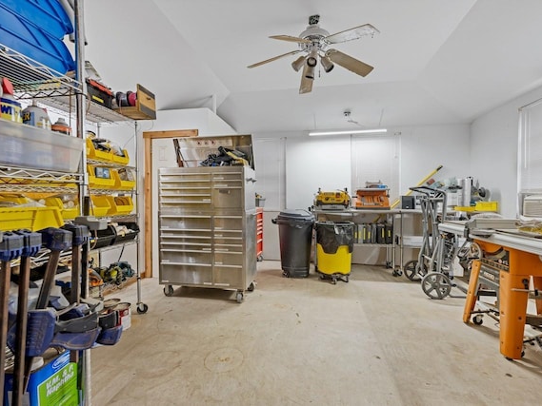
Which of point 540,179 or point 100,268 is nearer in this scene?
point 100,268

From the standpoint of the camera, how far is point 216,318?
2450mm

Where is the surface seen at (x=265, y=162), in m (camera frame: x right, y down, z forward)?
(-0.11, -0.86, 5.20)

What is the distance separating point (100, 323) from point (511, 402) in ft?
7.29

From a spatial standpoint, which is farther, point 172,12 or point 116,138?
point 116,138

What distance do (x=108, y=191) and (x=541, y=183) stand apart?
4.99 metres

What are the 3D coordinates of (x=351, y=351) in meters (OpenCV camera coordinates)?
(0.62, 1.15, 1.88)

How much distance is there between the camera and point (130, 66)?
9.76ft

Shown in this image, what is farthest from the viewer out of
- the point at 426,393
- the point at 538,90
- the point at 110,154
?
the point at 538,90

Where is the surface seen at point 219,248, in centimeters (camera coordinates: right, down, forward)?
(-59, 53, 287)

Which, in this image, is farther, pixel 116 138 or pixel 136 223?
pixel 116 138

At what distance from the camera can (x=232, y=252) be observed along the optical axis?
2.84 meters

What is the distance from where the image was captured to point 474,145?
4278mm

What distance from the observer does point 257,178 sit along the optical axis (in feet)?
17.3

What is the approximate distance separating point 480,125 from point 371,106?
76.1 inches

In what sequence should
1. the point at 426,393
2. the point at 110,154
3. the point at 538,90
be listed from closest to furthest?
the point at 426,393 < the point at 110,154 < the point at 538,90

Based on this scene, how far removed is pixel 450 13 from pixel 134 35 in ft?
10.5

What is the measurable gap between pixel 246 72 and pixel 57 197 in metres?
2.84

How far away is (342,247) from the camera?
3.39 metres

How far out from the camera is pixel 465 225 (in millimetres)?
2025

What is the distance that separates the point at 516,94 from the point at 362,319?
146 inches

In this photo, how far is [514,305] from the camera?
5.58 feet

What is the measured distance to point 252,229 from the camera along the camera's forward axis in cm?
308
